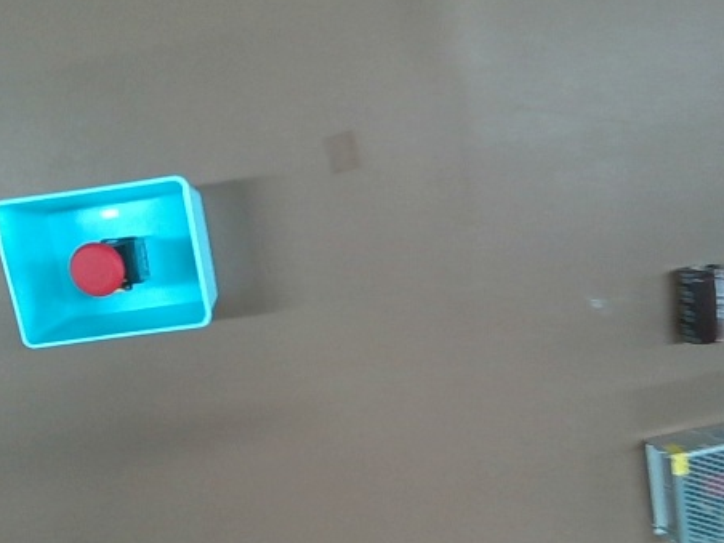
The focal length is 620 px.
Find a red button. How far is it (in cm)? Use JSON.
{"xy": [98, 266], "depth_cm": 43.9}
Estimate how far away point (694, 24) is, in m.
0.466
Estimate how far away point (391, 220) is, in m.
0.506
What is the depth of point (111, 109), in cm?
48.7
